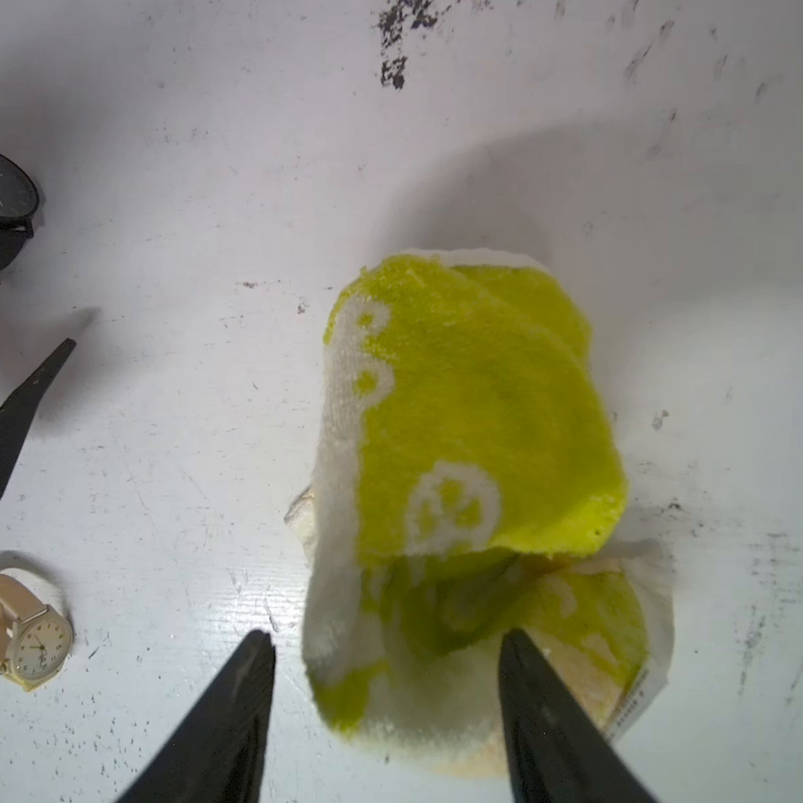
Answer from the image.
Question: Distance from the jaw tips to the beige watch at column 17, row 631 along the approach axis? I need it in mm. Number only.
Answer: 101

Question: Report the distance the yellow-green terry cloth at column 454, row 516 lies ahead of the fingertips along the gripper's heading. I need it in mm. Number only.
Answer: 15

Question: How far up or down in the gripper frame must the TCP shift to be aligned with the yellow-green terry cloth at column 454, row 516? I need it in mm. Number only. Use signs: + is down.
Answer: -22

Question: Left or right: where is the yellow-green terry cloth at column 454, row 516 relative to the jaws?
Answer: right

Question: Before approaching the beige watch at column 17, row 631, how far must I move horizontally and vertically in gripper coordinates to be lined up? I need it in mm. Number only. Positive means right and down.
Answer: [-201, 127]

